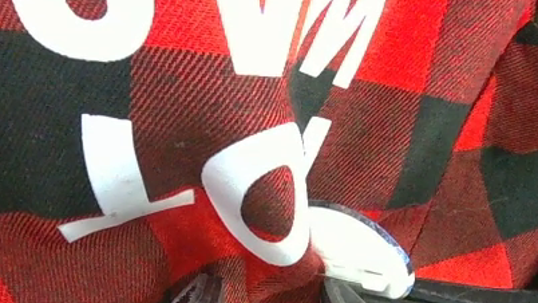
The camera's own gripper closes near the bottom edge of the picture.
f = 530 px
Q1. In the left-right direction, how far is the cloth at (x=32, y=34) from the fingers (cm)? Positive means right.
A1. -4.1

